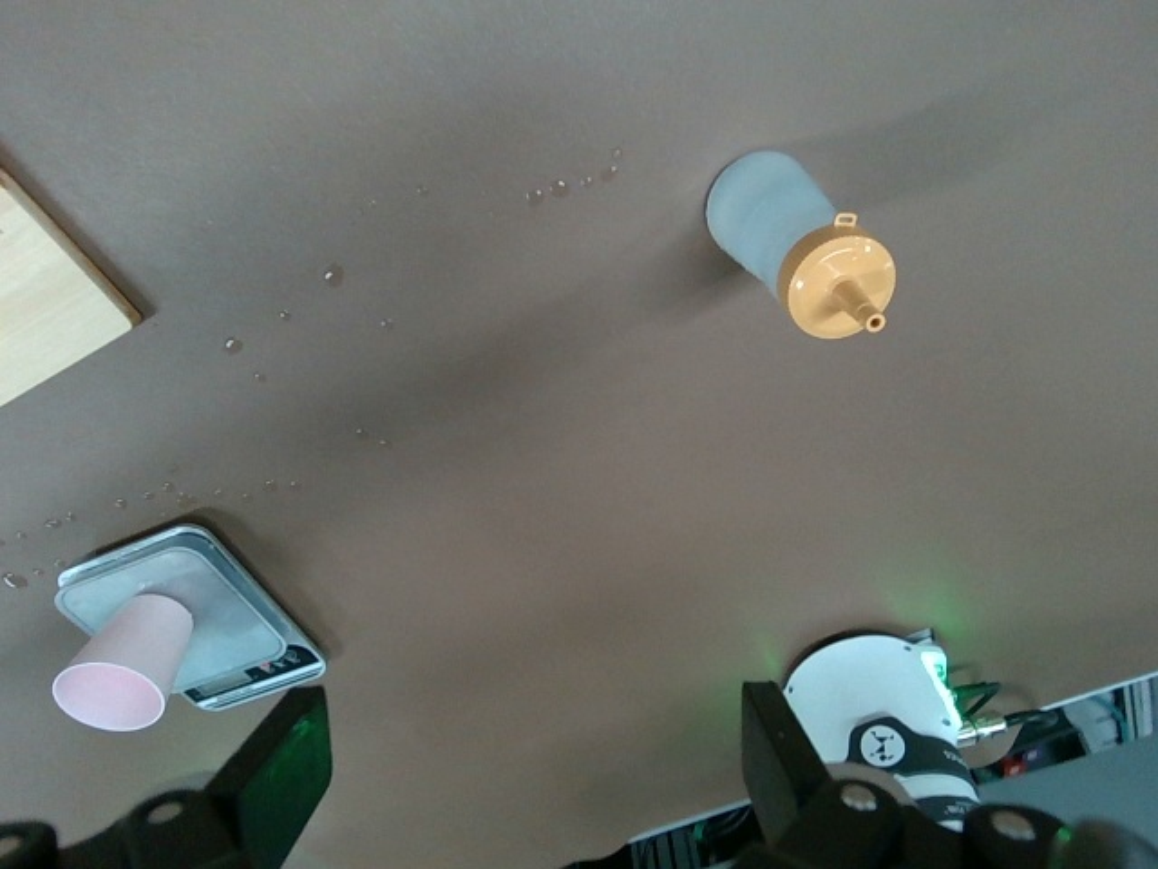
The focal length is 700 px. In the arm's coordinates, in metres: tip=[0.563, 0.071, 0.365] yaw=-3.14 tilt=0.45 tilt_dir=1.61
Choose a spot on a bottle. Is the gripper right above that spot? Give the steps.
Bottle: at (797, 245)
Spot straight below the gripper: (550, 233)
Offset right in the picture ≈ 0.124 m
Offset up in the picture ≈ 0.032 m
Picture right, in the arm's axes = (cos(yaw), sin(yaw)) = (cos(-3.14), sin(-3.14)) = (-1.000, -0.002)
Picture up, in the arm's axes = (-sin(yaw), cos(yaw)) = (0.002, -1.000)
Move = offset right · picture right + offset up · picture up = 0.124 · (-1.000, -0.002) + 0.032 · (0.002, -1.000) = (-0.124, -0.032) m
New position = tip + move = (0.563, 0.071) + (-0.124, -0.032) = (0.439, 0.039) m
Length of the move = √((-0.124)² + (-0.032)²) = 0.128 m
Lined up (within 0.02 m)? 0.128 ≥ 0.02, so no
